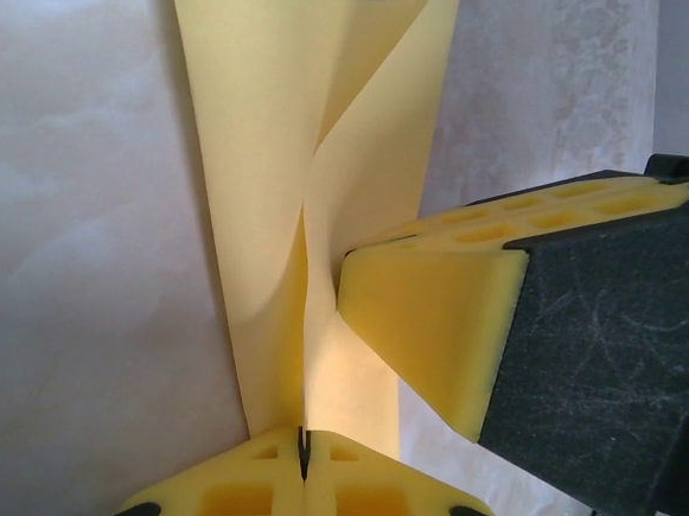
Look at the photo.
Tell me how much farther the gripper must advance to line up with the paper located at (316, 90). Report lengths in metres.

About 0.03m

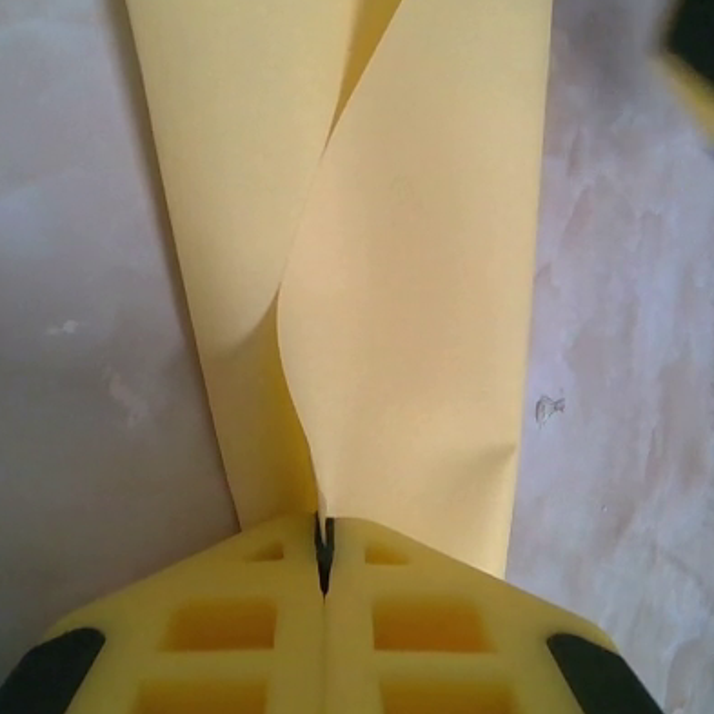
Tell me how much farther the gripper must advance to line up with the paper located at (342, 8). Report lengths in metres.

About 0.03m

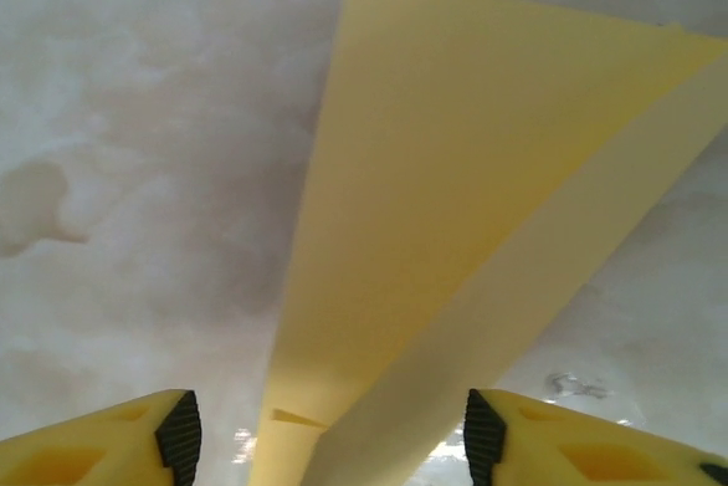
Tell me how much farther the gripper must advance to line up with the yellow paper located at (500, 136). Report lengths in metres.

About 0.05m

